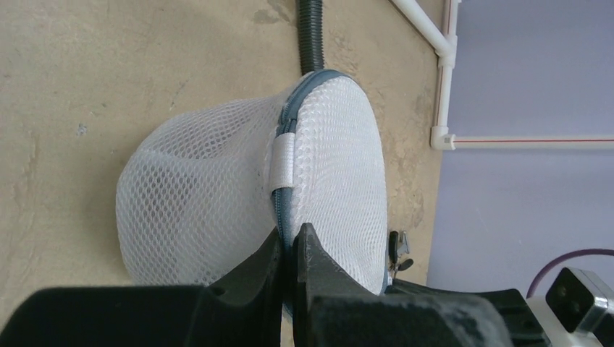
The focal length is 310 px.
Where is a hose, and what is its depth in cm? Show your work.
Pixel: (312, 50)
Edge pixels: (298, 37), (321, 37)
Span in pixels = 321 - 298 = 23 px
Real span: about 2.5 cm
Depth = focal length * real span / span in pixels = 310 * 2.5 / 23 = 33.7 cm
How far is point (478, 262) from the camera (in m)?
0.681
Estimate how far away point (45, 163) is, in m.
0.189
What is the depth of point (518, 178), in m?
0.658
